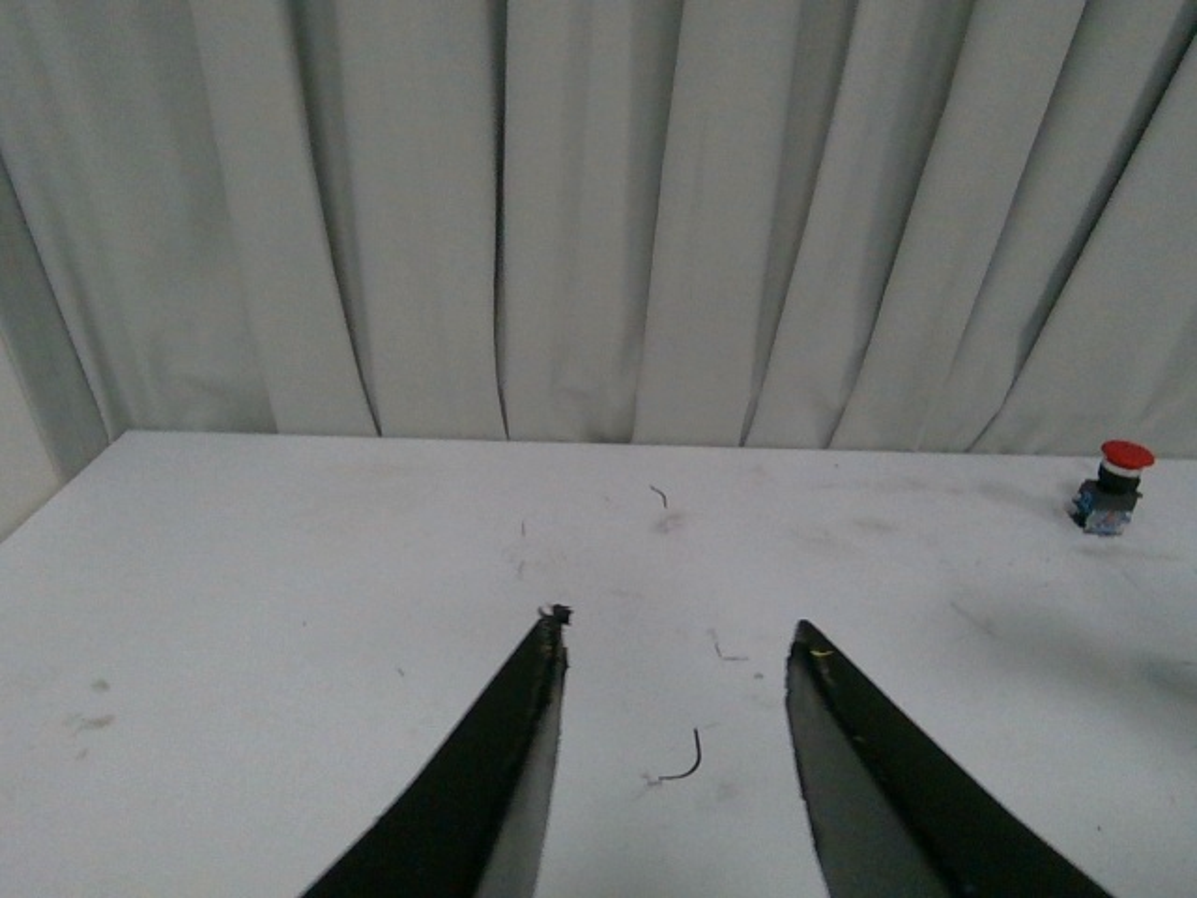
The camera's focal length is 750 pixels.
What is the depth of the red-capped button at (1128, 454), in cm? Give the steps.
Actual size ≈ 3.7 cm
Edges: (1104, 454), (1153, 454)
Size in pixels = 1153 − 1104 = 49 px
Distance = focal length × actual size / size in pixels = 750 × 3.7 / 49 = 56.6 cm
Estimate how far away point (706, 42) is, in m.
0.502
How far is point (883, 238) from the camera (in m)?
0.596
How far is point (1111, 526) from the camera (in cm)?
62.4
